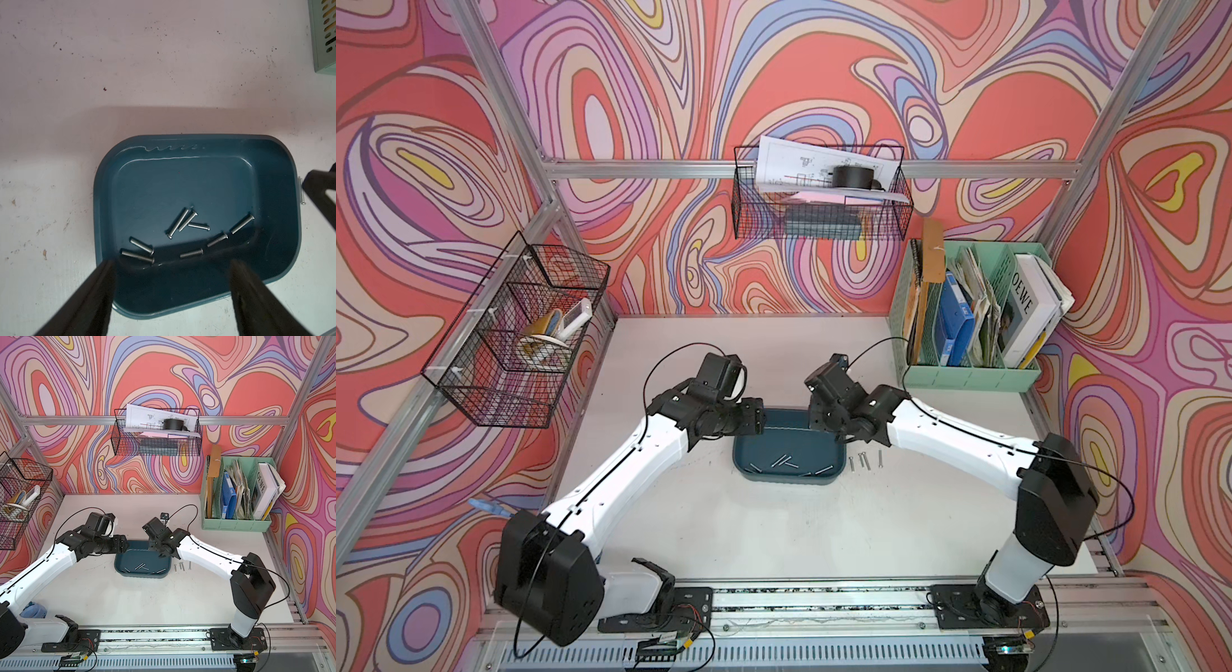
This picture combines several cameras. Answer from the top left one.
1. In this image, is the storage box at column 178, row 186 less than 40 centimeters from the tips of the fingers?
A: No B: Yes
B
